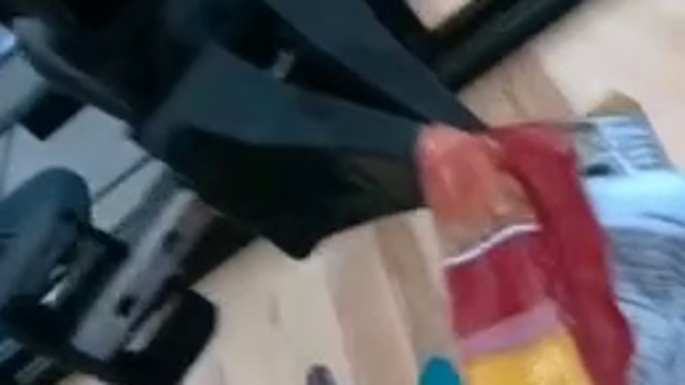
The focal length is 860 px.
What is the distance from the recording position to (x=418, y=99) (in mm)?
194

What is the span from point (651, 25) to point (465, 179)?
483 millimetres

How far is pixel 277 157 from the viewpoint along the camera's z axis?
0.682 ft

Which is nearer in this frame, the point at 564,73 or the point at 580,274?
the point at 580,274

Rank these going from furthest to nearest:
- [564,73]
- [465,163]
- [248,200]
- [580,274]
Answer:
[564,73], [248,200], [465,163], [580,274]

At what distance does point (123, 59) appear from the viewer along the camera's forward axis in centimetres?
23.8

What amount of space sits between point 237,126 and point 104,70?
0.051 m

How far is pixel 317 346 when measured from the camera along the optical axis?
22.98 inches

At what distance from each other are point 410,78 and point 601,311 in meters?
0.079

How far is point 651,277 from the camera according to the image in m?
0.143

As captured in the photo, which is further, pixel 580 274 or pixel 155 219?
pixel 155 219

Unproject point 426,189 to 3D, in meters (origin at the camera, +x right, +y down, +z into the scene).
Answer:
(0.017, 0.000, 0.175)

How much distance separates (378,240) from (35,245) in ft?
1.367

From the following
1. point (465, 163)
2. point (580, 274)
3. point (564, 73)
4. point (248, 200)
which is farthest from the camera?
point (564, 73)

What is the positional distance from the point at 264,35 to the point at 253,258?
492 mm

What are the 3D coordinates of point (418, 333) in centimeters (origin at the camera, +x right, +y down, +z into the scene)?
(4.8, 8.8, 53.2)

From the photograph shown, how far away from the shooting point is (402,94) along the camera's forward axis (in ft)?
0.644

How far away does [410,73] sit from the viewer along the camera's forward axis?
0.653 feet

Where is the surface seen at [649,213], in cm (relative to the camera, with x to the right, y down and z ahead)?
(5.5, 0.4, 14.8)

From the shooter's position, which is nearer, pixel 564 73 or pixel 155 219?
pixel 155 219

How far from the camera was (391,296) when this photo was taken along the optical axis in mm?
573

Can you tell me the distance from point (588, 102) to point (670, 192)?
0.447m

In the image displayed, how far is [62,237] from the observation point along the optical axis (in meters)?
0.222
